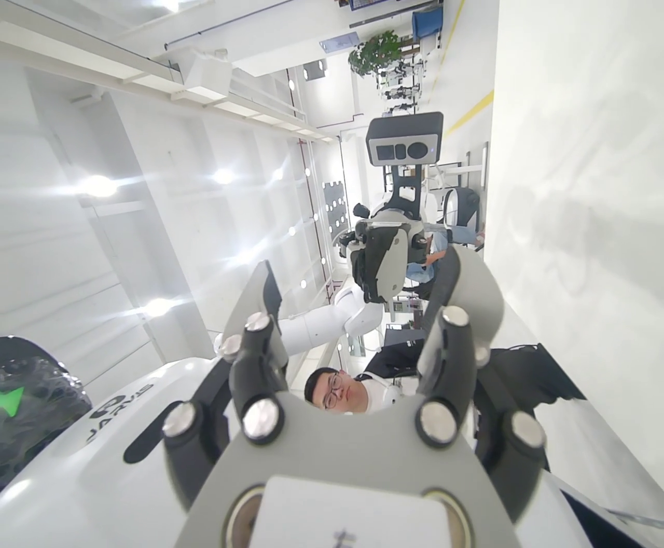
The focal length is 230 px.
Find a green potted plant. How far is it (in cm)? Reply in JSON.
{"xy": [374, 54], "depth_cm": 430.8}
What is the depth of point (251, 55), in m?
4.247
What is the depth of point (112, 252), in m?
3.688
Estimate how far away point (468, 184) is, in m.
2.940
